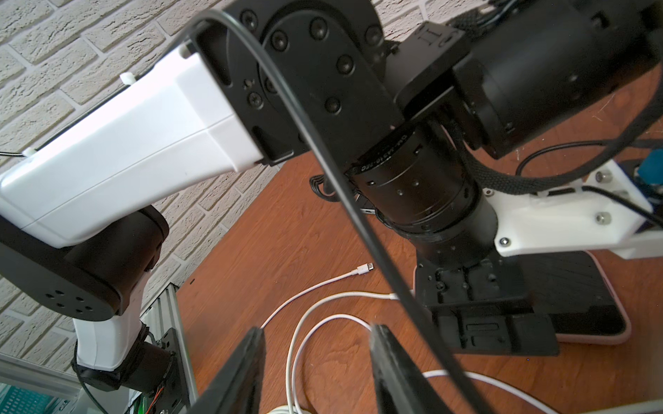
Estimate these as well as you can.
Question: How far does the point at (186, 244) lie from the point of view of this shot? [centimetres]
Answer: around 69.7 centimetres

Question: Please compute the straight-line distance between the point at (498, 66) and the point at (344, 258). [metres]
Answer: around 0.310 metres

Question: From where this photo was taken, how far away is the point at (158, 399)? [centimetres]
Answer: around 38.5 centimetres

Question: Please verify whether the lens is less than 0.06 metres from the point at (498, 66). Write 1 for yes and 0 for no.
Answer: 0

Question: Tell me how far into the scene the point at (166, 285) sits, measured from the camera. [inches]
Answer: around 26.8 inches

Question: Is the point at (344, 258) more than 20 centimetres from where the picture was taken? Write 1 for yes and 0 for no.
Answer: 1

